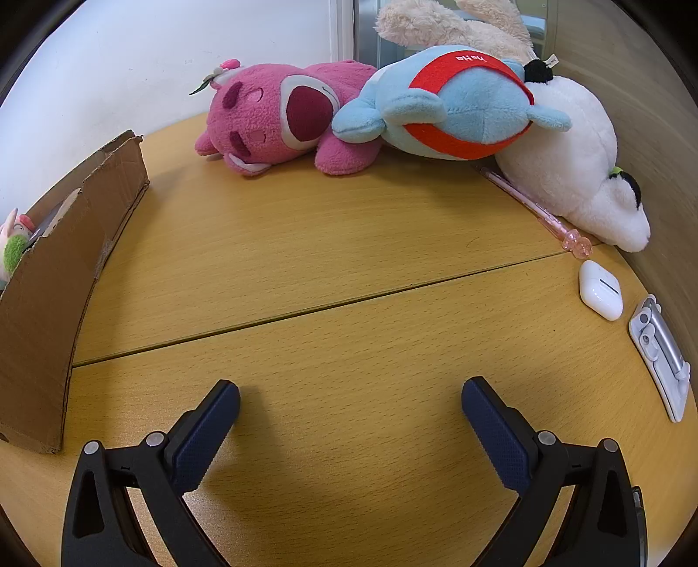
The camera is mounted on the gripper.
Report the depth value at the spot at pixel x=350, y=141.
185 mm
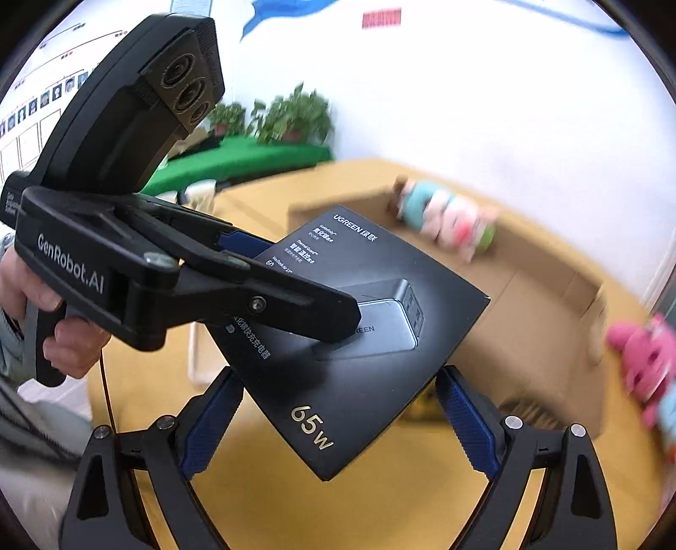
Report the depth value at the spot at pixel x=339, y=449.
87 mm
